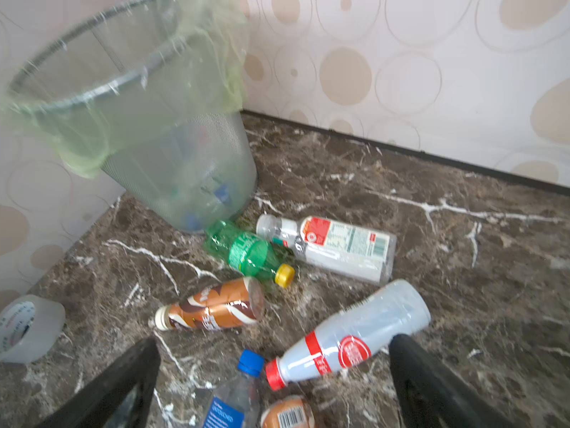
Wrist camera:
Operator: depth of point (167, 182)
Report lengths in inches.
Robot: roughly 13.2 in
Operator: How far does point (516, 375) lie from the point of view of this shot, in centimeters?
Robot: roughly 28.1 cm
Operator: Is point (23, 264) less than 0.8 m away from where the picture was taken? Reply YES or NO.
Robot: YES
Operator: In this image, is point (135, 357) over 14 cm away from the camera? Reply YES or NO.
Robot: NO
